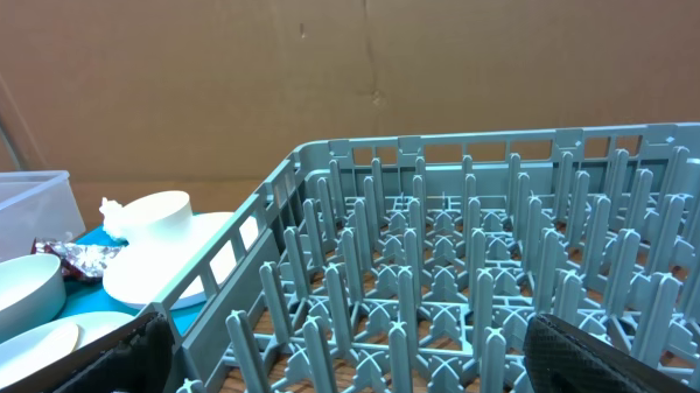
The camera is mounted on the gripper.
depth diff the spot at column 562, row 6 - the spot at column 200, row 303 (metres)	0.08
farther from viewpoint the spot at column 90, row 328 vs the spot at column 237, row 76	spot at column 237, row 76
the spot at column 146, row 50 compared to the spot at column 404, row 197, nearer	spot at column 404, row 197
the spot at column 391, row 158 distance to camera (metres)	0.51
the spot at column 146, row 50 distance from the spot at column 404, row 197 (metres)	0.52
